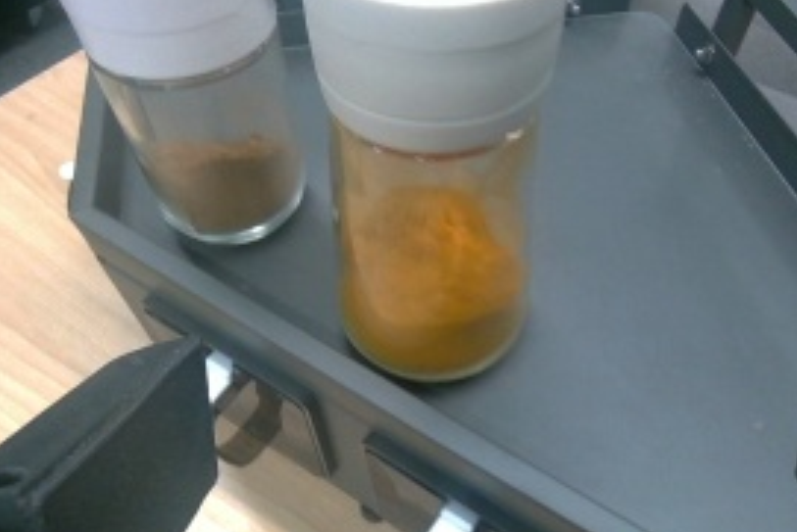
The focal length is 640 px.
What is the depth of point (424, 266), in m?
0.17
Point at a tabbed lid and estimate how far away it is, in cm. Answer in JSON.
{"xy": [433, 33], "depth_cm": 11.4}
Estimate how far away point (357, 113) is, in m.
0.13
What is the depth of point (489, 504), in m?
0.20
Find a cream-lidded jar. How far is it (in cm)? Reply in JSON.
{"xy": [174, 24], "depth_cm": 16.6}
